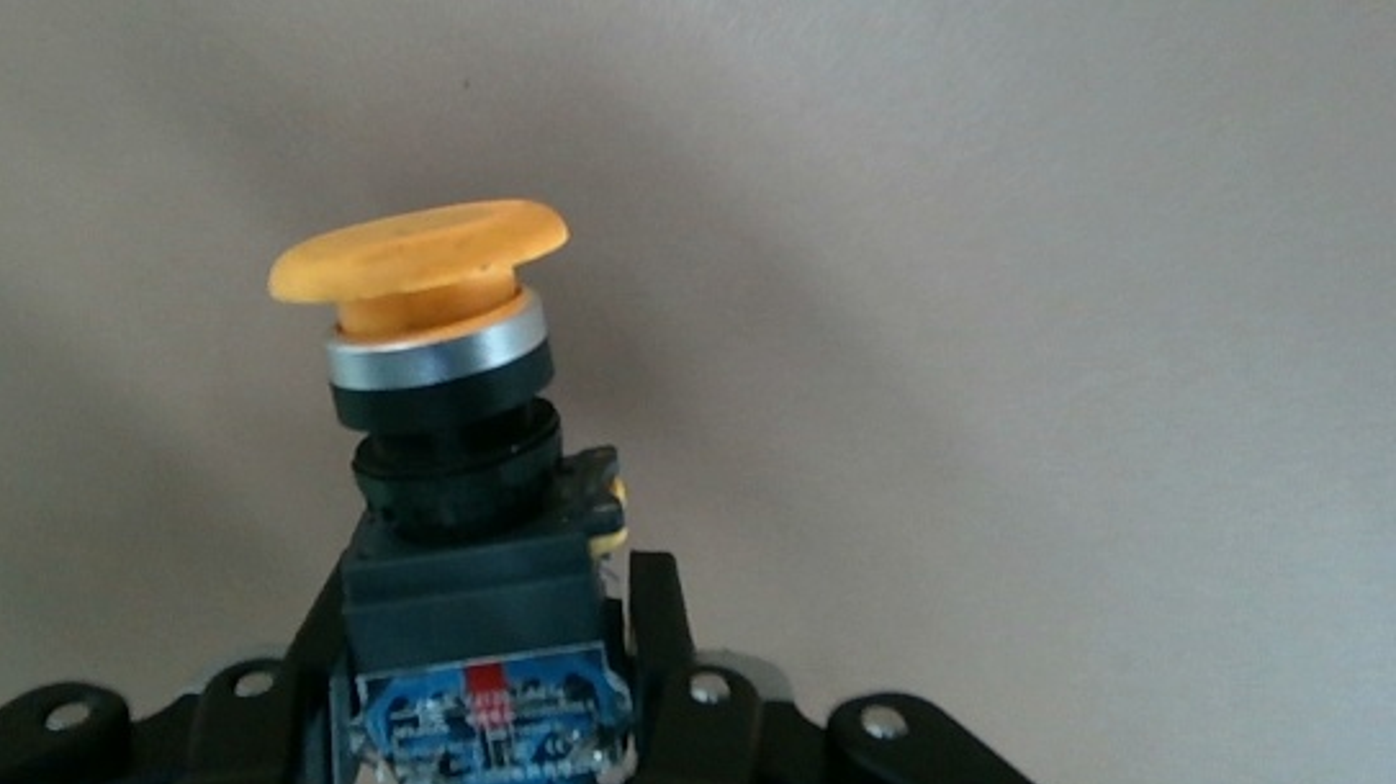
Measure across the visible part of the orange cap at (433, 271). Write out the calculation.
True size ≈ 3.6 cm
Opposite edges: (282, 299), (553, 250)
Size in pixels = √((553 - 282)² + (299 - 250)²) = 275 px
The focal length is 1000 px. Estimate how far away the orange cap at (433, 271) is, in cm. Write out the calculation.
Distance = focal length × true size / size in pixels = 1000 × 3.6 / 275 = 13.1 cm
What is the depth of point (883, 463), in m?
0.250
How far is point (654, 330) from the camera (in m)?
0.244
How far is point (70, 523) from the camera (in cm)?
26.6
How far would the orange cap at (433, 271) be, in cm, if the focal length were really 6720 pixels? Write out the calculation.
Distance = focal length × true size / size in pixels = 6720 × 3.6 / 275 = 88.0 cm
